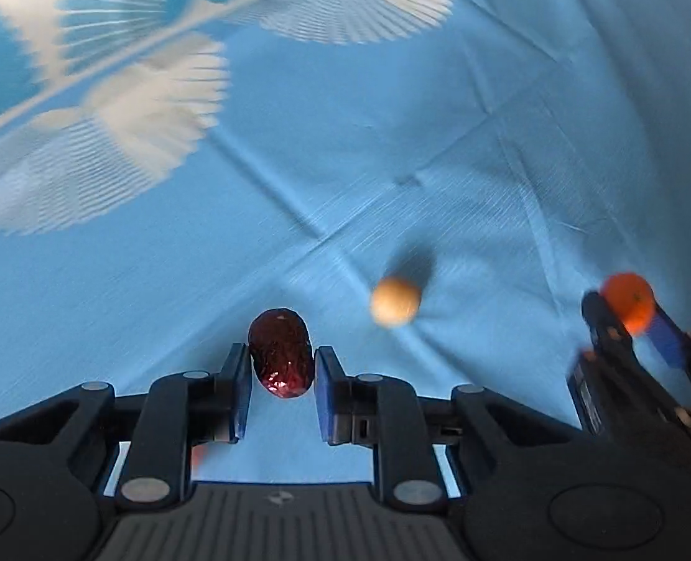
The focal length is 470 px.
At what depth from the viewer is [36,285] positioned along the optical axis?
253 mm

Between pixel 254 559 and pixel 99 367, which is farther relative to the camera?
pixel 99 367

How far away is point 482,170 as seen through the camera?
1.026 ft

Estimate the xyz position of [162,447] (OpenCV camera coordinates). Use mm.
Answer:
(-30, 29, 71)

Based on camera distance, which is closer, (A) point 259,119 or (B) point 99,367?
(B) point 99,367

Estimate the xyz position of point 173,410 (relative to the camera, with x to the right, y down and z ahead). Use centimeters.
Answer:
(-3.3, 2.6, 8.4)

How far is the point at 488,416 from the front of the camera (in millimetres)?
89

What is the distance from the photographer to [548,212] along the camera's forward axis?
301 millimetres

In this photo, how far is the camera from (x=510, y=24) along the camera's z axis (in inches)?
15.82

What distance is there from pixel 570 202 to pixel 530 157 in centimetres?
4.7

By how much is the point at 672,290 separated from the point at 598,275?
7.0cm

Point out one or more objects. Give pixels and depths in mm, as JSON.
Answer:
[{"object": "dark red date", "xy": [279, 354], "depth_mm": 139}]

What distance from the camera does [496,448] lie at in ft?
0.248

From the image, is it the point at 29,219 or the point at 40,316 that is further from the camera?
the point at 29,219

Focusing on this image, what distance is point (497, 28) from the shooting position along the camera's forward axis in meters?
0.396

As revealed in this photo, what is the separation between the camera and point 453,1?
0.409m

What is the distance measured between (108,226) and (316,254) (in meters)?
0.140

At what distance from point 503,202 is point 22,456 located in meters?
0.303
